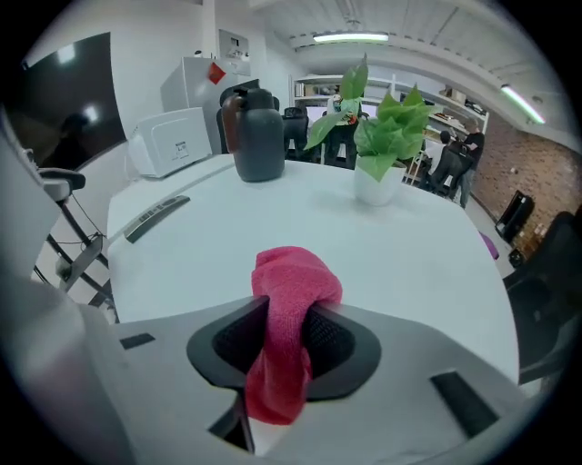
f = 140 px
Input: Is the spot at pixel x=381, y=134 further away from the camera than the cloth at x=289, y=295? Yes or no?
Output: yes
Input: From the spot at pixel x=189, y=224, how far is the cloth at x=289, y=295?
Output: 23.4 cm
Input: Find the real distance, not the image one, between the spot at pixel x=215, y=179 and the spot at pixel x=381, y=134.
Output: 43.2 cm
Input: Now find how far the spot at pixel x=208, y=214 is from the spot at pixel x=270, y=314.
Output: 23.0 cm
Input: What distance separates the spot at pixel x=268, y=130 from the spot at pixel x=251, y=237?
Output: 23.9 cm
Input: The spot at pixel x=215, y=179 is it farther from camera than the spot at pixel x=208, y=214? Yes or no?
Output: yes
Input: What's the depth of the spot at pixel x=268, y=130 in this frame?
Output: 26.0 cm
